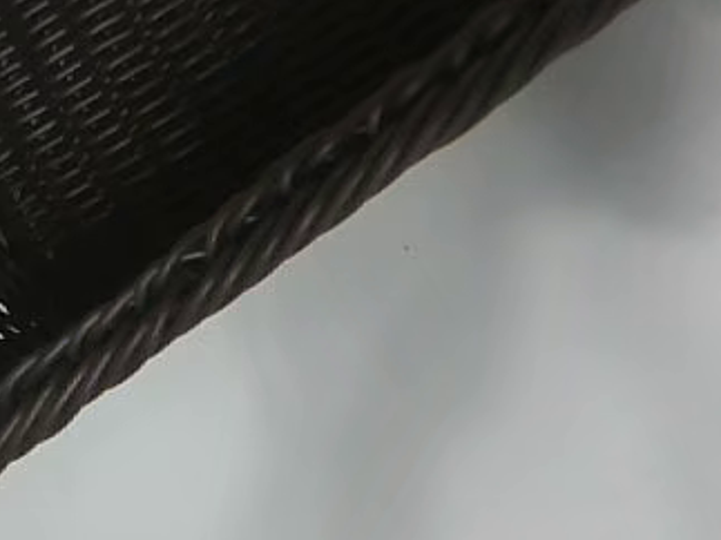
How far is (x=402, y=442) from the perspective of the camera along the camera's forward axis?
32.1 cm

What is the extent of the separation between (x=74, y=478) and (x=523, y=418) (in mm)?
152

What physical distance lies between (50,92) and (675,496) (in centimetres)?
21.4

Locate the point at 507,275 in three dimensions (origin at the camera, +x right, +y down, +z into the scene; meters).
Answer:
(0.040, 0.001, 0.307)

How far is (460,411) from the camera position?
1.030ft

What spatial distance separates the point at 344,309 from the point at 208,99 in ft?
0.231

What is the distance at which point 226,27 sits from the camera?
1.082ft

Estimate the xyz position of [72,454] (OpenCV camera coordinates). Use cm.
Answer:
(-9.1, 5.9, 37.1)

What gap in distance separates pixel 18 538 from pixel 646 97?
9.68 inches

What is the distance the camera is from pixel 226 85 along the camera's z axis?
1.090 ft

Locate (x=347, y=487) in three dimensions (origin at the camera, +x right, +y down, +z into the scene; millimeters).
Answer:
(-4, 63, 327)

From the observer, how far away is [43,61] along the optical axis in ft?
1.160

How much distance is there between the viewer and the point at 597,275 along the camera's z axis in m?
0.297

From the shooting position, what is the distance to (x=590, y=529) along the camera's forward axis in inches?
11.71

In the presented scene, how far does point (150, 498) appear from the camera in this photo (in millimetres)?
359

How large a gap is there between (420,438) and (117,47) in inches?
5.61

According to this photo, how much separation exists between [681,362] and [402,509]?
0.089 m

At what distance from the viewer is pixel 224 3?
0.330 metres
